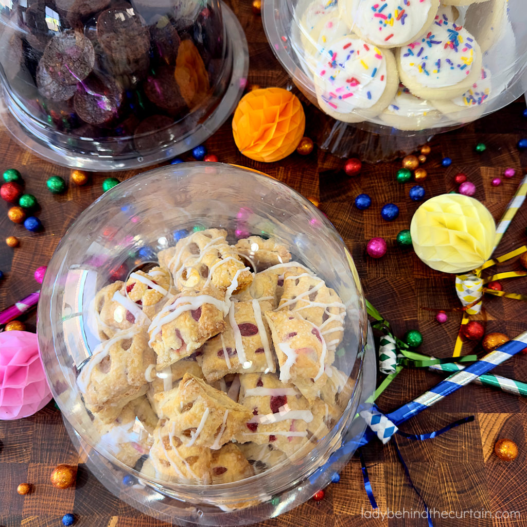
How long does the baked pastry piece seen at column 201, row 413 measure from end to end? 4.6 cm.
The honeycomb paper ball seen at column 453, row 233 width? 5.0 cm.
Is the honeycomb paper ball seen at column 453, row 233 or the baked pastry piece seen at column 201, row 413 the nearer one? The baked pastry piece.
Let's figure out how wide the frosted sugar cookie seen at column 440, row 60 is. 4.9 cm.
